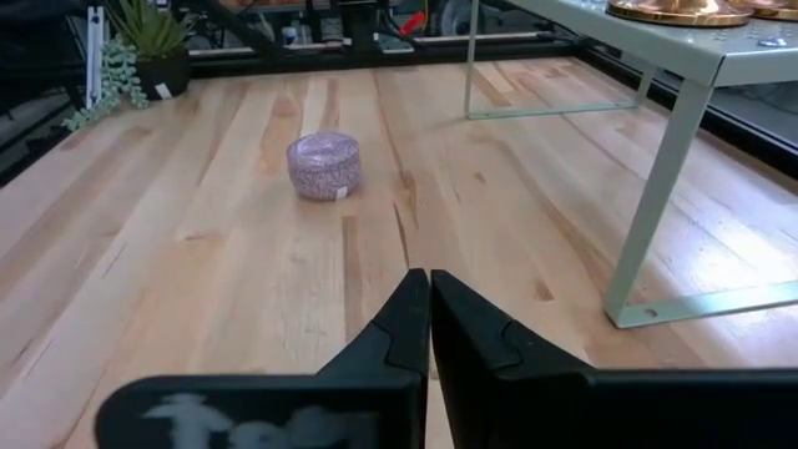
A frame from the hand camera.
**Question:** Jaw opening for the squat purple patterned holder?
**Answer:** ~5.8 cm

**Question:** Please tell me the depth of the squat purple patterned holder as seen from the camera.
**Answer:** ~33.3 cm

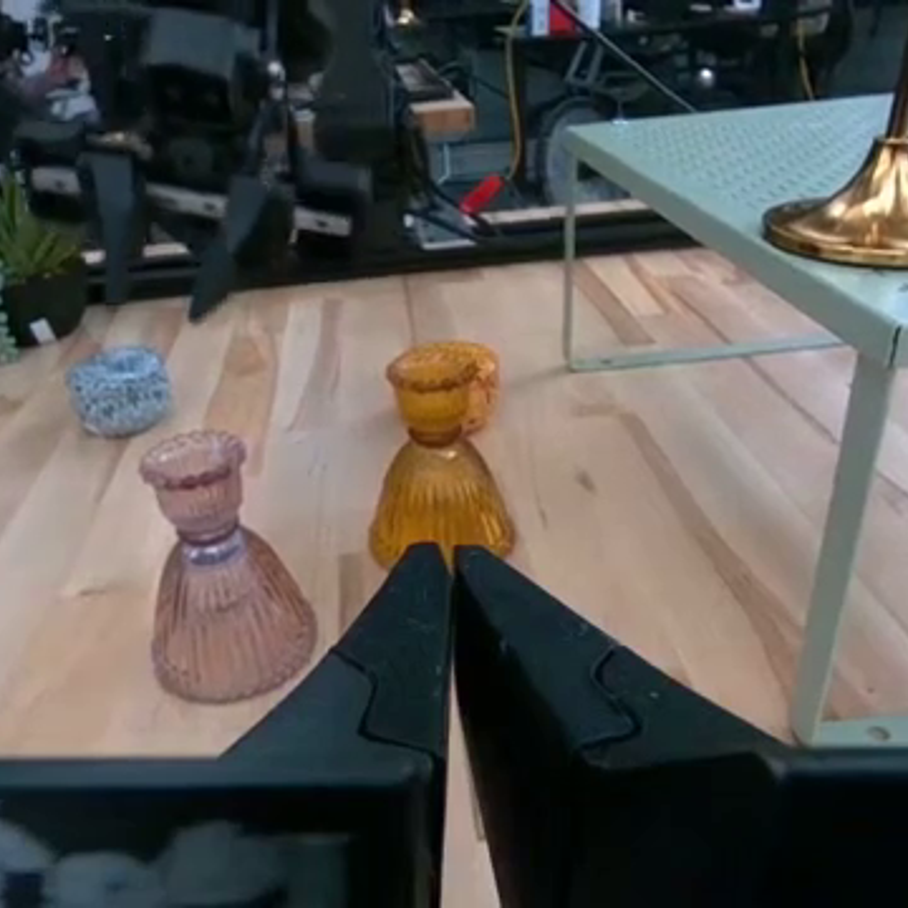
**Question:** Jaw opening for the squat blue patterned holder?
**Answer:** ~6.1 cm

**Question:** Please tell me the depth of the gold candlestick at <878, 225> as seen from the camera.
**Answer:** ~24.1 cm

